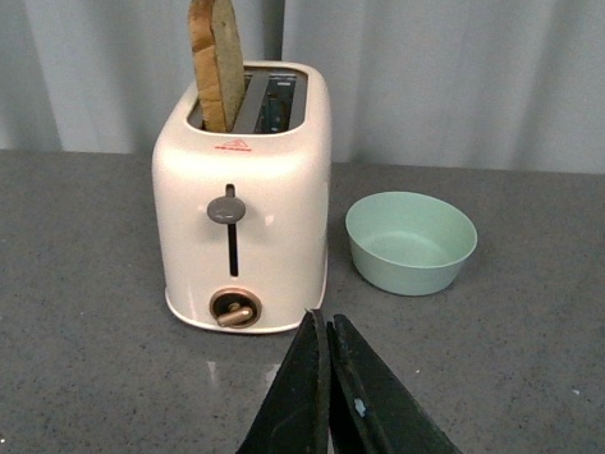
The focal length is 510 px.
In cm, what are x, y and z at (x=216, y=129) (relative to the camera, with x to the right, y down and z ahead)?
(-6.5, -7.4, 38.4)

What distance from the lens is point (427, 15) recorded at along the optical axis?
1.849ft

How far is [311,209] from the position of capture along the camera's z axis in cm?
34.9

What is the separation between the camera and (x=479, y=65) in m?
0.597

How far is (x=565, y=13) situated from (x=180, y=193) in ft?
1.568

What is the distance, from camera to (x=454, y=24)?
0.568 metres

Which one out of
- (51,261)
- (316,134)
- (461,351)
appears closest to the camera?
(316,134)

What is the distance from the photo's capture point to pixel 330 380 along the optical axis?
0.081 metres

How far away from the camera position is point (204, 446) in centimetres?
33.3

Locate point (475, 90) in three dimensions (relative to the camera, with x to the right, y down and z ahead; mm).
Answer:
(205, -163, 615)

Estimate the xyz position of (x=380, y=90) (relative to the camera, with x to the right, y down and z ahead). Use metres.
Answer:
(0.094, -0.166, 0.624)

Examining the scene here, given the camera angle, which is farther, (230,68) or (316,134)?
(230,68)

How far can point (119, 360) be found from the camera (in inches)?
15.33

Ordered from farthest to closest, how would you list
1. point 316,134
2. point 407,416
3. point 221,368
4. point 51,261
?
point 51,261 → point 221,368 → point 316,134 → point 407,416

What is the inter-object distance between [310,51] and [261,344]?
34.6cm

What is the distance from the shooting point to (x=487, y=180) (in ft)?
2.183

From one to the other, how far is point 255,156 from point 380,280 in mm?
186

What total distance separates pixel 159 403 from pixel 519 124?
0.531 meters

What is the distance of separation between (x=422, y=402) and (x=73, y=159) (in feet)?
1.780

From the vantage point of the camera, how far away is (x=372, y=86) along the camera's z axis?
622 mm

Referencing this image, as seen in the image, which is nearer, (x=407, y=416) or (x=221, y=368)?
(x=407, y=416)

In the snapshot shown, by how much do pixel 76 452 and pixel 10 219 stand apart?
1.059ft

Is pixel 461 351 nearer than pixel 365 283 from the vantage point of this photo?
Yes
